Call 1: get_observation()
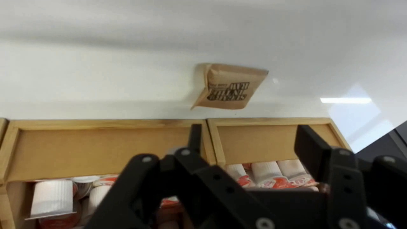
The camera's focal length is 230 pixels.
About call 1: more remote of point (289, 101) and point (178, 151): Point (289, 101)
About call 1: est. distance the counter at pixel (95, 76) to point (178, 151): 0.091 m
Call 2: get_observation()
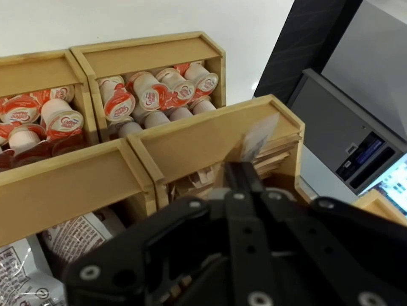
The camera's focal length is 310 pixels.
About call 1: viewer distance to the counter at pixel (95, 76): 0.168 m
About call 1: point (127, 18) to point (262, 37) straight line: 0.092 m
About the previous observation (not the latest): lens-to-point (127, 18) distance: 0.138 m
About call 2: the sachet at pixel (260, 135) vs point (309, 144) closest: The sachet at pixel (260, 135)
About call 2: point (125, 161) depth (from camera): 0.229 m
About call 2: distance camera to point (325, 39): 2.284 m
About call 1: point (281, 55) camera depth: 0.186 m
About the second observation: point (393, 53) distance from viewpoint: 2.027 m
